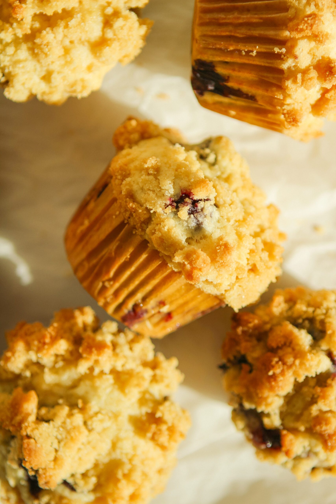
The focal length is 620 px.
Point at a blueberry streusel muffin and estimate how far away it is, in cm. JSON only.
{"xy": [173, 231], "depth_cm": 20.2}
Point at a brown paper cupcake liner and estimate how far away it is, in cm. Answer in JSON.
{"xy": [128, 269], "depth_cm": 21.7}
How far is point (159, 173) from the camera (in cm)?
20.8
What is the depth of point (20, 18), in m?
0.209
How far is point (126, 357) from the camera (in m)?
0.231
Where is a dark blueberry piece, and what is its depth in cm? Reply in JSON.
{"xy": [214, 81], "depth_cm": 22.9}
